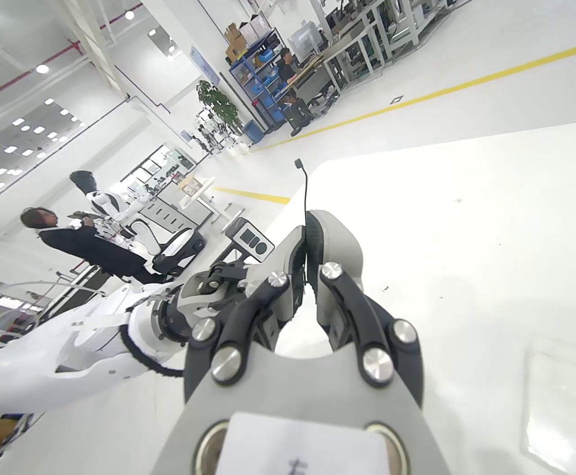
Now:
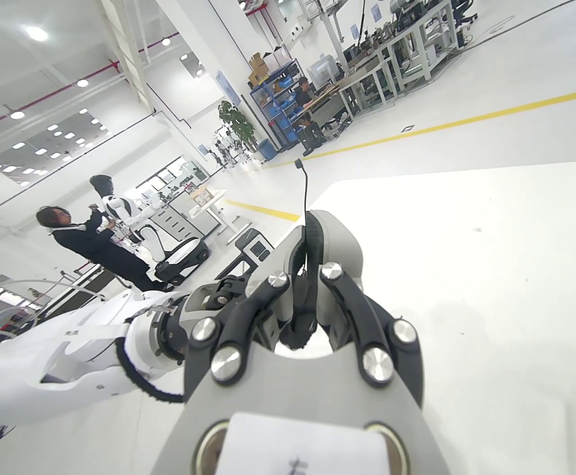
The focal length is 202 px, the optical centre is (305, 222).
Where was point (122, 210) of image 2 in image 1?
[109, 206]
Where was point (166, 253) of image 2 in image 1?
[161, 246]
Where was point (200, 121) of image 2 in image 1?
[179, 105]
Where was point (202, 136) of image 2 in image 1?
[183, 121]
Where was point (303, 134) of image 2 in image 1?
[289, 112]
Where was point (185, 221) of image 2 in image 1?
[176, 212]
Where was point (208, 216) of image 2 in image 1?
[199, 206]
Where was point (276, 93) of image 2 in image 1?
[257, 69]
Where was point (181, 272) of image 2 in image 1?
[179, 263]
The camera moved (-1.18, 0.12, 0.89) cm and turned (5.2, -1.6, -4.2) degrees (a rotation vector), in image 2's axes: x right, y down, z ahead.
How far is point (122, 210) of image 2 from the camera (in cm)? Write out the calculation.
In image 1: (109, 206)
Lens distortion: small
Without the rotation = (109, 206) rotated by (-5.2, 1.6, 4.2) degrees = (122, 211)
Parallax in y = 211 - 210 = 1 px, too small to triangulate
Estimated depth ≈ 217.9 cm
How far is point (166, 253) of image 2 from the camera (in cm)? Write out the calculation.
In image 1: (161, 246)
Lens distortion: small
Without the rotation = (161, 246) rotated by (-5.2, 1.6, 4.2) degrees = (166, 254)
Parallax in y = 254 - 253 = 1 px, too small to triangulate
Estimated depth ≈ 274.0 cm
